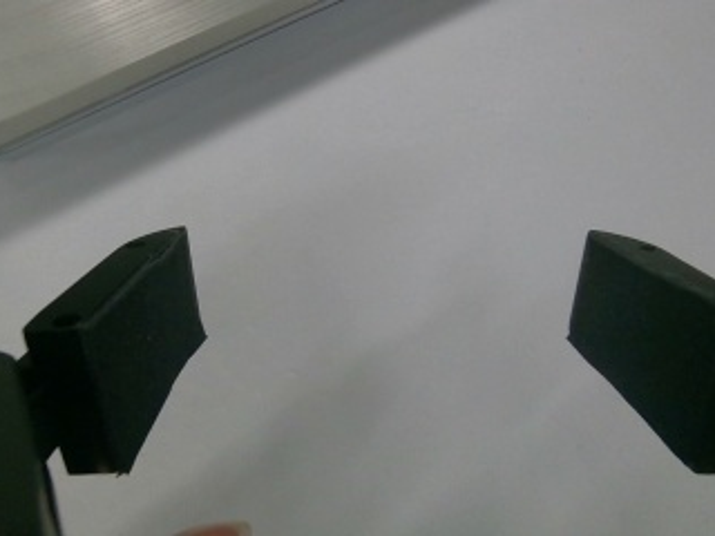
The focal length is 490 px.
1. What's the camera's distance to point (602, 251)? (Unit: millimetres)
95 mm.
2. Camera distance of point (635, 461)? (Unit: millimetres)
133 mm.
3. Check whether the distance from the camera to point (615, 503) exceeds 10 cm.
Yes.
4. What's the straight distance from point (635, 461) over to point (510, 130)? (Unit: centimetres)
13 cm.
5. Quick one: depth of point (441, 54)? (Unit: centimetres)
22 cm.
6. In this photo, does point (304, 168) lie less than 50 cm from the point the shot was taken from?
Yes.
